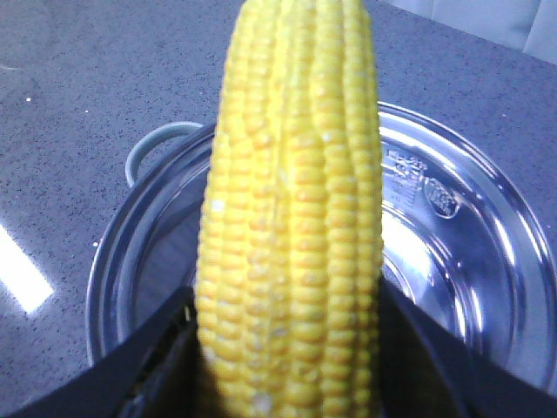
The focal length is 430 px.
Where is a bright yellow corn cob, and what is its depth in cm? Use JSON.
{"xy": [291, 244], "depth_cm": 9.2}
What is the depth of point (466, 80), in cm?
48.0
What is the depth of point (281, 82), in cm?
10.0
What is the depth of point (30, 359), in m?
0.351
